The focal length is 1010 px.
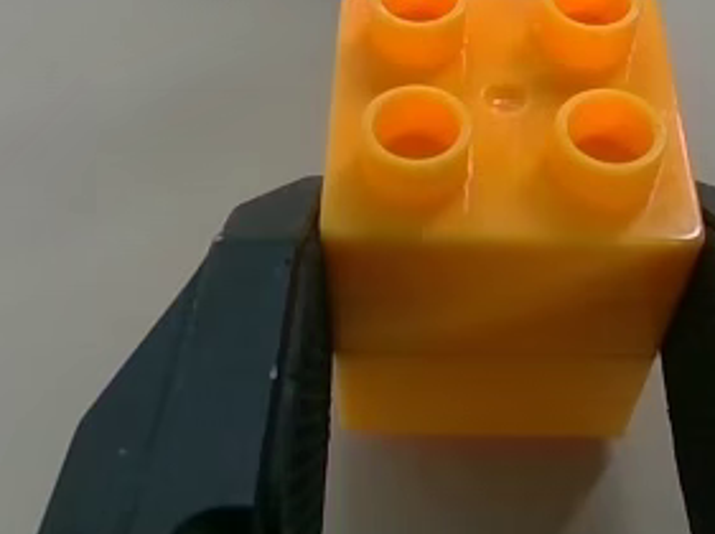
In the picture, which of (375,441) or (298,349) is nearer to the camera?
(298,349)

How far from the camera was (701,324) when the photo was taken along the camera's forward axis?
8.4cm

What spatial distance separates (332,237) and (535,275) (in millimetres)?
17

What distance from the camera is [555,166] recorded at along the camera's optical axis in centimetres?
8.0

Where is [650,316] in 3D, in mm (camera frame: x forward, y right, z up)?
(88, 26, -4)

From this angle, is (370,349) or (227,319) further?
(370,349)

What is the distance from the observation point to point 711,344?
0.273 feet

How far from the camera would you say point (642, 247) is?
0.08m

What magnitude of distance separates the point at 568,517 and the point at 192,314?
0.132ft

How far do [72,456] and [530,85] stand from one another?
0.05 meters

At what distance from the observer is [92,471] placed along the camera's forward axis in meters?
0.06

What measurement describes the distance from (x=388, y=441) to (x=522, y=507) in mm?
14

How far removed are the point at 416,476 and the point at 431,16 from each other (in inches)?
1.69

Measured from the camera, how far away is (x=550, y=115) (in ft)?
0.28

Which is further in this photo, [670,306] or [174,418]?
[670,306]

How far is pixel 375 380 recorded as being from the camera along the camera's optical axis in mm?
101

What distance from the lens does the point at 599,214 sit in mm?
79

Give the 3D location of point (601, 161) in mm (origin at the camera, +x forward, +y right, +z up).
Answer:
(84, 21, 9)

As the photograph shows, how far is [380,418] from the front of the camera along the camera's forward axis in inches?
4.32

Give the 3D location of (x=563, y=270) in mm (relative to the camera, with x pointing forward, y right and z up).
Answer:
(81, 17, 0)

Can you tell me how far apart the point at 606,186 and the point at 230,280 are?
3.0 centimetres
